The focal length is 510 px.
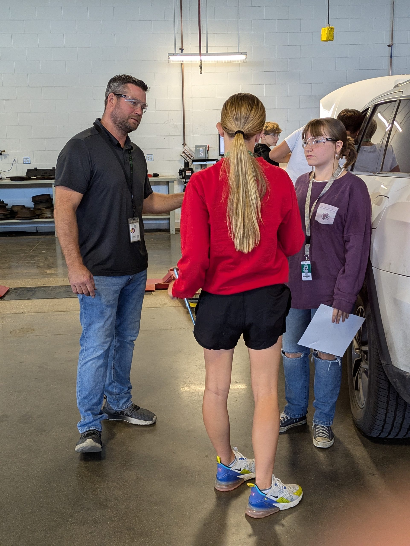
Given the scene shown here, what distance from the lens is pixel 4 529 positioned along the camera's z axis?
2.03 m

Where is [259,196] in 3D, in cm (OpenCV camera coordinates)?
(19, -27, 181)

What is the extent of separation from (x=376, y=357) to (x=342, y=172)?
2.86 feet

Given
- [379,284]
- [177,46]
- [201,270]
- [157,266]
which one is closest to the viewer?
[201,270]

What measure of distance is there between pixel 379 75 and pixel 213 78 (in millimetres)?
3094

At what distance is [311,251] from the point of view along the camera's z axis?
2.48 m

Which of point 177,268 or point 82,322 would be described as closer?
point 177,268

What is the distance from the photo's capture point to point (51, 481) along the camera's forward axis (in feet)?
7.68

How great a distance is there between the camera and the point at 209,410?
2.08 metres

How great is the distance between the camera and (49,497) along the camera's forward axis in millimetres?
2223

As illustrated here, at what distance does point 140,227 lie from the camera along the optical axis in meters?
2.71

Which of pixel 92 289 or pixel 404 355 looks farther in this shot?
pixel 92 289

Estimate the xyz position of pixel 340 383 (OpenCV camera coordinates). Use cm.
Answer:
(68, 56, 258)

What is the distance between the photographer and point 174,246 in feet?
27.6

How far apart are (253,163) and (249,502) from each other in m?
1.34

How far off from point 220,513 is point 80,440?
847 mm

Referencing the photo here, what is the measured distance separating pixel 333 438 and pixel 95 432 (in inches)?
48.0

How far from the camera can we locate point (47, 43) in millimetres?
9297

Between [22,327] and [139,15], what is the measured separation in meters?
7.05

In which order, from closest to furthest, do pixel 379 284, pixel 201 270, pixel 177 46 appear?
1. pixel 201 270
2. pixel 379 284
3. pixel 177 46

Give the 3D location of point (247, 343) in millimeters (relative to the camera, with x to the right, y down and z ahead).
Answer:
(168, 278, 2006)

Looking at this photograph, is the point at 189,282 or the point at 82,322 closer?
the point at 189,282

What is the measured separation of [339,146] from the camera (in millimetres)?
2432
